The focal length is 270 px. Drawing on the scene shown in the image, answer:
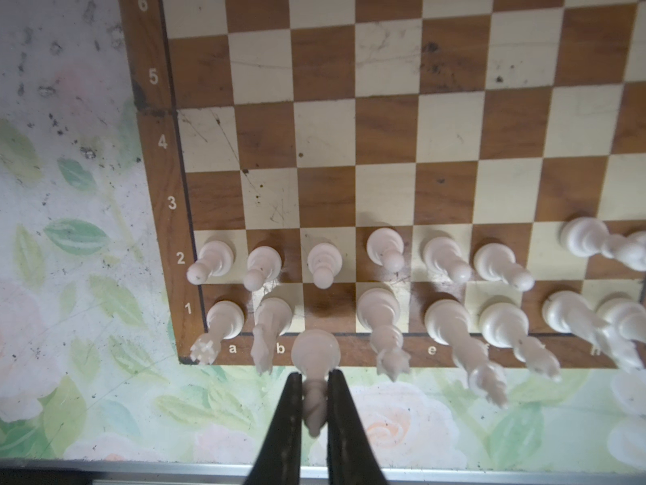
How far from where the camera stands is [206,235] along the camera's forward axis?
0.421 ft

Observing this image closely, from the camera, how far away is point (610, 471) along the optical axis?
0.172 m

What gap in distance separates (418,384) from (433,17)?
0.557 ft

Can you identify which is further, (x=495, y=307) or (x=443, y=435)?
(x=443, y=435)

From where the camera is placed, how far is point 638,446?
0.166 metres

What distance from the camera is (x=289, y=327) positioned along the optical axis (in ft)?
0.441

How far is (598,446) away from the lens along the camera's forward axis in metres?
0.168

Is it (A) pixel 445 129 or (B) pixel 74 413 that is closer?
(A) pixel 445 129

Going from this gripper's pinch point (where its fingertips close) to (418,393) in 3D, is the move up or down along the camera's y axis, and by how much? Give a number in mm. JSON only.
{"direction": "down", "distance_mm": 35}

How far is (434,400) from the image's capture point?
0.165 m

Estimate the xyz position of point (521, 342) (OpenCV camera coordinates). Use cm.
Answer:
(7.9, 3.7, 11.2)

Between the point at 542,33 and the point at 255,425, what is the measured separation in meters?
0.234

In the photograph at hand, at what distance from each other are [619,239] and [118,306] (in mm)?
239

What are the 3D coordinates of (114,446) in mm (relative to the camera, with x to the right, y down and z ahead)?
(-144, 132, 189)

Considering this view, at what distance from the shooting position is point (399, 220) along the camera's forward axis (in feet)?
0.401

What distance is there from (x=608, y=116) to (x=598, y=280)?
0.066m

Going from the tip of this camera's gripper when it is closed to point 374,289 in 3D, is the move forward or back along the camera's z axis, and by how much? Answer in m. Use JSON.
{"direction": "forward", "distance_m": 0.035}

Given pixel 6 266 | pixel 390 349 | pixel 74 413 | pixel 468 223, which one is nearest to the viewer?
pixel 390 349

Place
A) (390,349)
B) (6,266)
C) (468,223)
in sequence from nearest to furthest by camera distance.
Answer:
(390,349) < (468,223) < (6,266)

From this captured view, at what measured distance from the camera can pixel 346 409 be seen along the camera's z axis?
0.251ft

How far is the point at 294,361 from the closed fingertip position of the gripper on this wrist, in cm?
1.4

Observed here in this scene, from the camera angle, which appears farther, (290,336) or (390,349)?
(290,336)

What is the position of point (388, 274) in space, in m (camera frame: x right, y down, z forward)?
(0.030, 0.014, 0.129)

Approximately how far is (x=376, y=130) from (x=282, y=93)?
1.64 inches

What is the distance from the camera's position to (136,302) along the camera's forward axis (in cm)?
15.8

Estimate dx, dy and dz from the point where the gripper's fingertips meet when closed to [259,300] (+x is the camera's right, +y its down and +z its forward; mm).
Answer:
(-29, -21, 40)

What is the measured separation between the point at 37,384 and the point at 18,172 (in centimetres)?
13.0
